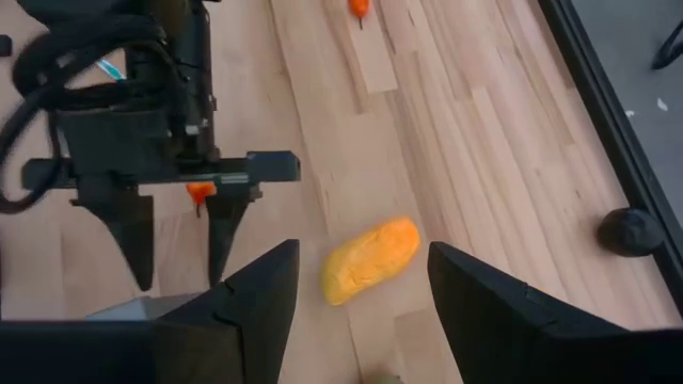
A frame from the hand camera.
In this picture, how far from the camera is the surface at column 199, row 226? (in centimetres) The depth is 38.1 cm.
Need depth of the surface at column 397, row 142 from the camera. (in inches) 17.0 in.
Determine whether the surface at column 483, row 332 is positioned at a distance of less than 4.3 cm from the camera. Nope.
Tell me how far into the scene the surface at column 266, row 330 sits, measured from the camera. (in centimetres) That's 7.2 cm.
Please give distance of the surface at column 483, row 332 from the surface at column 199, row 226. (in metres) About 0.359 m.
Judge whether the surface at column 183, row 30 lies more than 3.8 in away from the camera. Yep.
